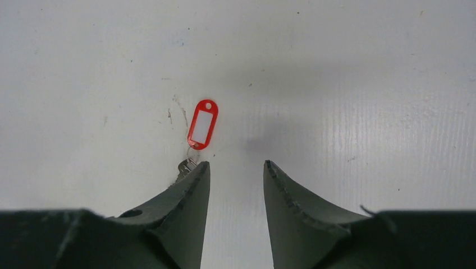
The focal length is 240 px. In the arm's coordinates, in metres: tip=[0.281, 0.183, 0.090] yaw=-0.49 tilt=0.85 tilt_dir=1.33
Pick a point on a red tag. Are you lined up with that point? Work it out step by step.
Red tag: pixel (205, 114)
Going straight down, the gripper lands at: (259, 151)
Offset right in the image ≈ -0.051 m
Offset up in the image ≈ 0.034 m
Image right, in the arm's axes = (cos(yaw), sin(yaw)) = (cos(-0.49), sin(-0.49)) = (0.882, -0.471)
Image up, in the arm's axes = (-sin(yaw), cos(yaw)) = (0.471, 0.882)
Move = offset right · image right + offset up · image up = -0.051 · (0.882, -0.471) + 0.034 · (0.471, 0.882) = (-0.029, 0.054) m
Goal = tip + move = (0.281, 0.183) + (-0.029, 0.054) = (0.252, 0.237) m
Distance to move = √((-0.029)² + 0.054²) = 0.061 m
Lined up (within 0.02 m)? 0.061 ≥ 0.02, so no
